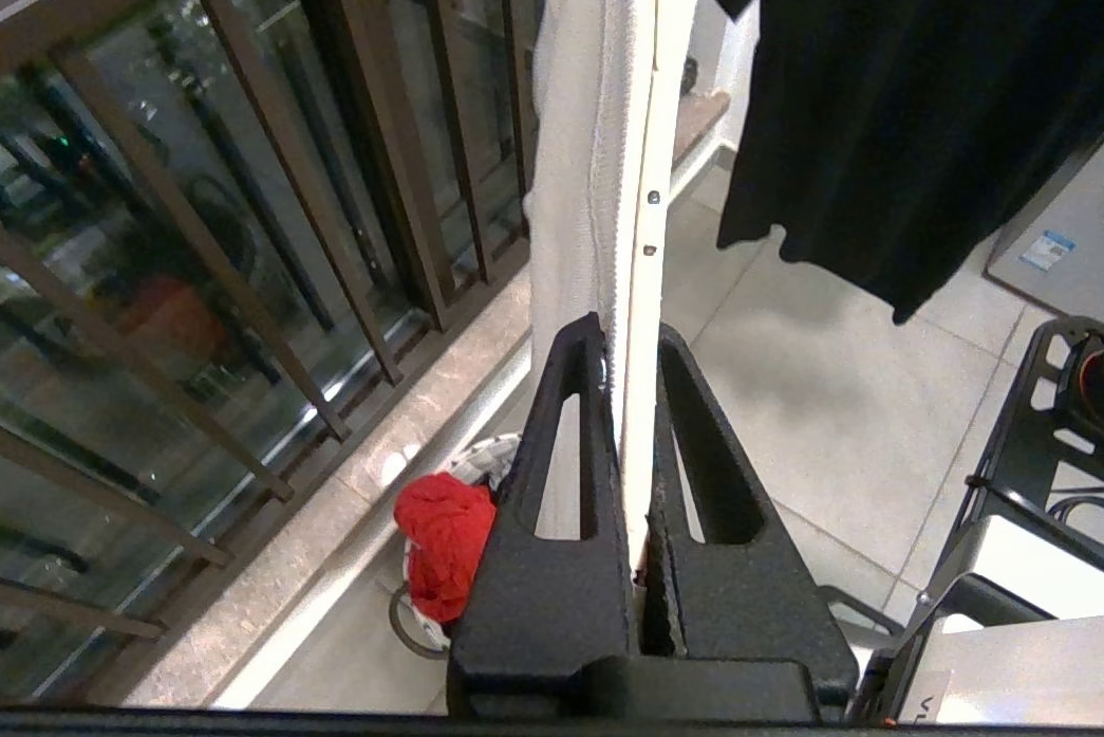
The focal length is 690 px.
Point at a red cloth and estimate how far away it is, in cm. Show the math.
Pixel: (444, 508)
Edge pixels: (414, 602), (455, 478)
Size in pixels = sqrt((455 - 414)**2 + (602 - 478)**2) = 131 px
Physical size ~ 18.7 cm
Distance from the camera = focal length * physical size / size in pixels = 690 * 18.7 / 131 = 98.5 cm
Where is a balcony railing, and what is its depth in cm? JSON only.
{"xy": [204, 178], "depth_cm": 70.0}
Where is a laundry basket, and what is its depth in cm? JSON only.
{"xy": [482, 463], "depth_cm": 112.6}
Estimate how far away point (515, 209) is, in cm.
128.1
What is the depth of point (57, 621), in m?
0.825
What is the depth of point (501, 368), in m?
1.257
